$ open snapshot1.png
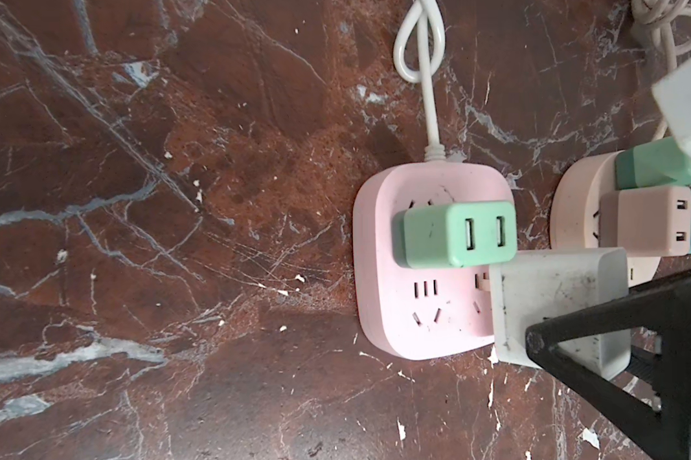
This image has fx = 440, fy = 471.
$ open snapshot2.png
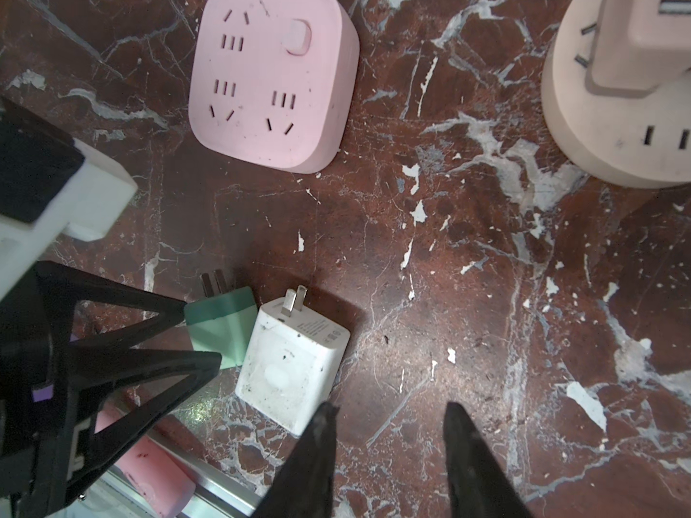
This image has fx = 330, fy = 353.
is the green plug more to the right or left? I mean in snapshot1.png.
right

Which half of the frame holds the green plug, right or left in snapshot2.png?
left

